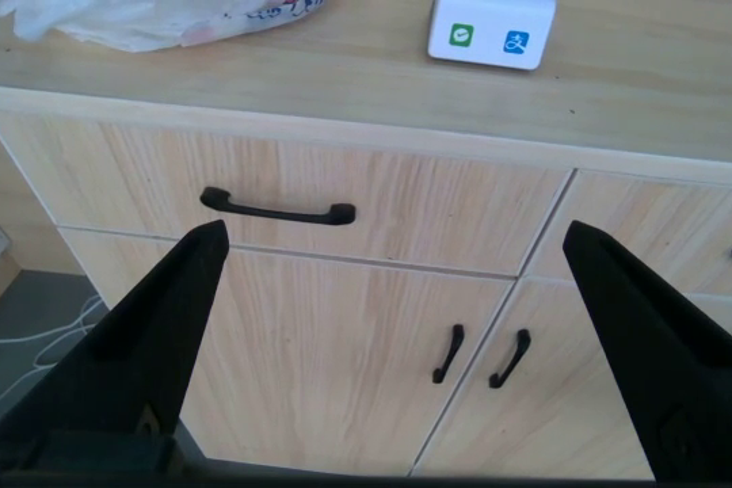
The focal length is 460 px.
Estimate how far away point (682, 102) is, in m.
0.373
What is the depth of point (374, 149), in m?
0.327
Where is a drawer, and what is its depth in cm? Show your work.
Position in the image: (453, 212)
Edges: (22, 167), (541, 223)
Apparent span = √((541 − 22)² + (223 − 167)²) = 522 px
Actual span ≈ 42.9 cm
Depth = focal length × actual span ÷ apparent span = 460 × 42.9 ÷ 522 = 37.8 cm
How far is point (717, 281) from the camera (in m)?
0.407
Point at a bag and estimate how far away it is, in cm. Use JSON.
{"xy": [140, 26], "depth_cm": 33.6}
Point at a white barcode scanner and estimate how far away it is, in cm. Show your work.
Position in the image: (485, 31)
Edges: (430, 35), (548, 35)
Apparent span = 548 − 430 = 118 px
Actual span ≈ 9.3 cm
Depth = focal length × actual span ÷ apparent span = 460 × 9.3 ÷ 118 = 36.3 cm
